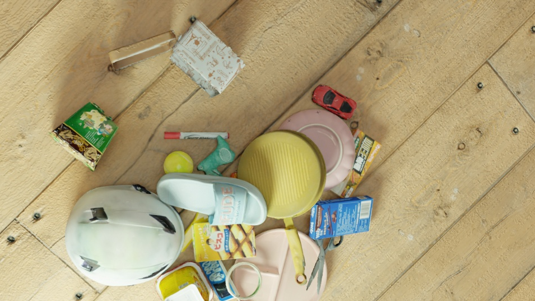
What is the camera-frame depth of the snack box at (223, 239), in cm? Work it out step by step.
Opposite edges: (192, 242), (255, 237)
True size parallel to the image plane ≈ 14.2 cm
Size in the image = sqrt((255 - 192)^2 + (242 - 237)^2) = 63 px
Focal length ≈ 510 px
Distance = focal length * true size / size in the image = 510 * 14.2 / 63 = 115.0 cm
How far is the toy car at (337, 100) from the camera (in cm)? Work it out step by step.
Opposite edges: (313, 90), (353, 113)
True size parallel to the image plane ≈ 10.6 cm
Size in the image = sqrt((353 - 313)^2 + (113 - 90)^2) = 46 px
Distance = focal length * true size / size in the image = 510 * 10.6 / 46 = 117.5 cm
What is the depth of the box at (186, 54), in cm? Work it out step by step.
Opposite edges: (109, 51), (229, 83)
True size parallel to the image plane ≈ 25.2 cm
Size in the image = sqrt((229 - 109)^2 + (83 - 51)^2) = 124 px
Distance = focal length * true size / size in the image = 510 * 25.2 / 124 = 103.6 cm
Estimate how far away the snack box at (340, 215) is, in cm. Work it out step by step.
Opposite edges: (309, 221), (371, 214)
True size parallel to the image plane ≈ 14.4 cm
Size in the image = sqrt((371 - 309)^2 + (221 - 214)^2) = 62 px
Distance = focal length * true size / size in the image = 510 * 14.4 / 62 = 118.5 cm
